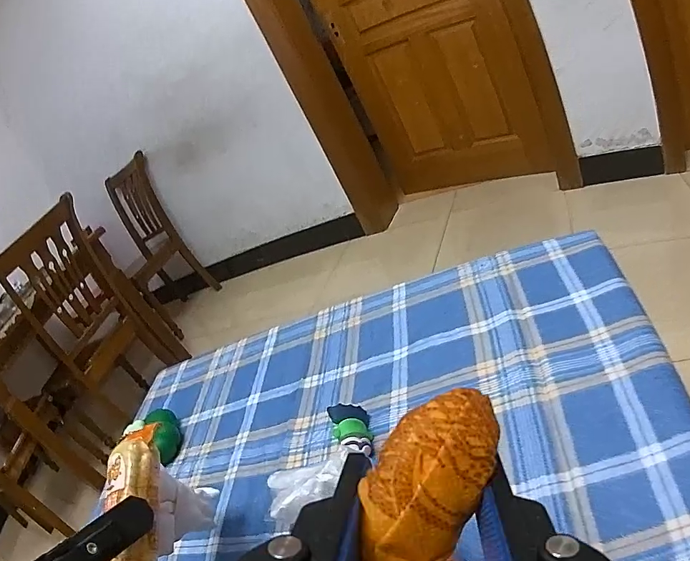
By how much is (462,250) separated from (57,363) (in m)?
1.716

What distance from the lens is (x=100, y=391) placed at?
139.1 centimetres

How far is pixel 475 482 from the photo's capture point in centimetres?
9.1

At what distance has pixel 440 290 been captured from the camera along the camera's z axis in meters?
0.403

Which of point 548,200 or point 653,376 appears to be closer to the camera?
point 653,376

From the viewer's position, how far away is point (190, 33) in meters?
1.679

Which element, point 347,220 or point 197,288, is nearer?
point 347,220

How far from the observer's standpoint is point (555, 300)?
1.039ft

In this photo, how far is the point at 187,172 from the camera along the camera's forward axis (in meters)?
2.141

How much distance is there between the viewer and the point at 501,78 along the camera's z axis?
5.313 ft

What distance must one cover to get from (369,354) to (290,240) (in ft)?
6.206

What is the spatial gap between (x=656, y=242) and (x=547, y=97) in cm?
67.7

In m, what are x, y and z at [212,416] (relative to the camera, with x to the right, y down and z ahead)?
(-0.140, 0.133, 0.422)

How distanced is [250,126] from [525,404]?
190.8 cm

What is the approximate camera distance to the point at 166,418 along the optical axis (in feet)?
1.399

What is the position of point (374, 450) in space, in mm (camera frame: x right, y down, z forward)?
(19, 116, 285)

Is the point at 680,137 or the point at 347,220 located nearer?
the point at 680,137
